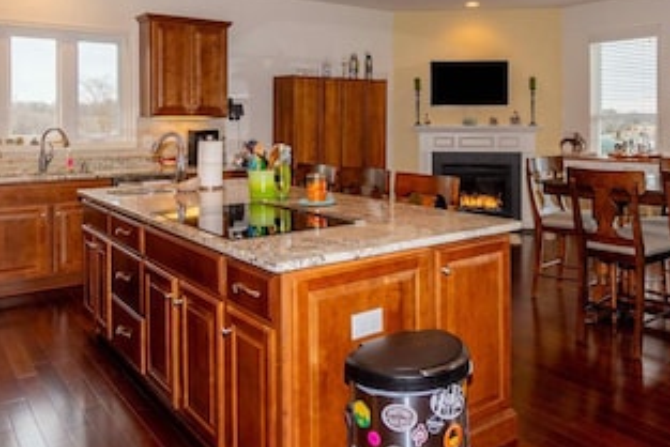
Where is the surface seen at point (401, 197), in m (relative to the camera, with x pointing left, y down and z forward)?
(-0.37, -0.15, 3.46)

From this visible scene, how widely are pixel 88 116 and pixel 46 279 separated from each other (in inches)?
61.7

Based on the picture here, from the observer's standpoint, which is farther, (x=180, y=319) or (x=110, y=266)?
(x=110, y=266)

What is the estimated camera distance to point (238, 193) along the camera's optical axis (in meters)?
3.78

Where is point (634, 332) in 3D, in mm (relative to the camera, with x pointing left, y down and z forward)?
(-1763, 630, 3682)

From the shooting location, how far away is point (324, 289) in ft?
7.02

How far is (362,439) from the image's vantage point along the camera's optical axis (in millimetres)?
1956

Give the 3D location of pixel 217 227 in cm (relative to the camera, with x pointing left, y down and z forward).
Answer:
(46, 0, 259)

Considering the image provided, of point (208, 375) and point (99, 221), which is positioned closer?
point (208, 375)

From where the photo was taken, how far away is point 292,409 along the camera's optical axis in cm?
213

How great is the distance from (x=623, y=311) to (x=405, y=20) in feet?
15.7

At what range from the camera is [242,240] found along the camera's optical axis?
7.57 ft

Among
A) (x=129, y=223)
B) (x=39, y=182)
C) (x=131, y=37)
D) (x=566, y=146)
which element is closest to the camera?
(x=129, y=223)

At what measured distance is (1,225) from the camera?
194 inches

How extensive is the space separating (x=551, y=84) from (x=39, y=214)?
5.60 m

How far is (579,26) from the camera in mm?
7057

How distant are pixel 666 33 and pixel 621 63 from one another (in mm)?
622

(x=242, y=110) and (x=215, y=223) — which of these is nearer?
(x=215, y=223)

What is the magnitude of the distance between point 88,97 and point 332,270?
14.9 ft

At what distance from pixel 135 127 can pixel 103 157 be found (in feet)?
1.31

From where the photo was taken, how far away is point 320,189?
318 cm

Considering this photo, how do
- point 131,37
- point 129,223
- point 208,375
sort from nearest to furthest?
1. point 208,375
2. point 129,223
3. point 131,37

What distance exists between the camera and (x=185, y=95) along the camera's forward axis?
6.03 meters
